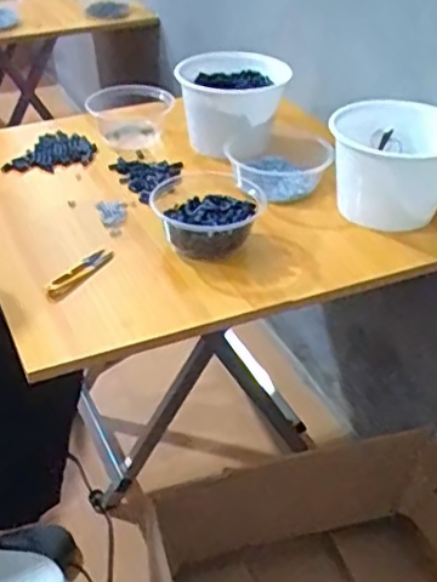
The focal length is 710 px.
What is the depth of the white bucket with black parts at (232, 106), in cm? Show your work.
Edge pixels: (173, 73), (292, 73)
Actual span: about 17.8 cm
Apparent span = 292 - 173 = 119 px
Distance = focal length * actual span / apparent span = 710 * 17.8 / 119 = 106.2 cm
